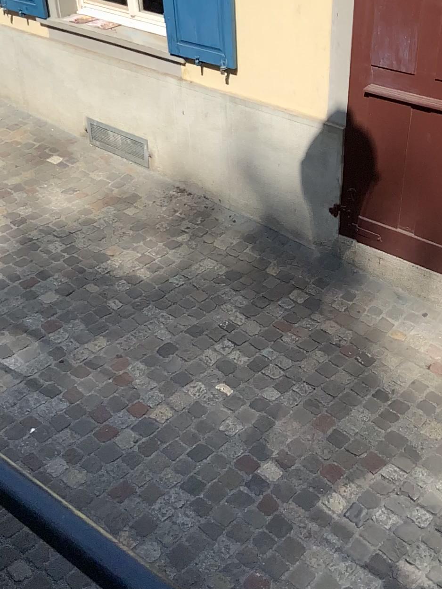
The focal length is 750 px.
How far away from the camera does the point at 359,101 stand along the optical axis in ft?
13.1

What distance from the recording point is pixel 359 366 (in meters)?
3.97

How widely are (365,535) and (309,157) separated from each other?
7.25ft

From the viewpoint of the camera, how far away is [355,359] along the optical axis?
4.01 m

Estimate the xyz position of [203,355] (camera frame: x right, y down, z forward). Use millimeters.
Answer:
(-91, 325, 4038)

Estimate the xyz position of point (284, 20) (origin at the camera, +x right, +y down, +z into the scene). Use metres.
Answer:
(0.35, -1.51, 4.07)

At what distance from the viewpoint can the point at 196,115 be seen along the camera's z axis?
16.2 feet

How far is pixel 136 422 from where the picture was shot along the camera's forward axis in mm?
3653

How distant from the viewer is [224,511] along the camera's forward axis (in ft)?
10.6

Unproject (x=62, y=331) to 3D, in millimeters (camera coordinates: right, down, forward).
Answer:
(-867, 198, 4180)

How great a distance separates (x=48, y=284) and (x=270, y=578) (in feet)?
7.41

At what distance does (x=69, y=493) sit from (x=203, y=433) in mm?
688

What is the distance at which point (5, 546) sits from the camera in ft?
10.1

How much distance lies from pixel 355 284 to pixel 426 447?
49.6 inches

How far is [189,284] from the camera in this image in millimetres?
4509

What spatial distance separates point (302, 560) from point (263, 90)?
266 cm

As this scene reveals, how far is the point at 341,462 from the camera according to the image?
11.3ft
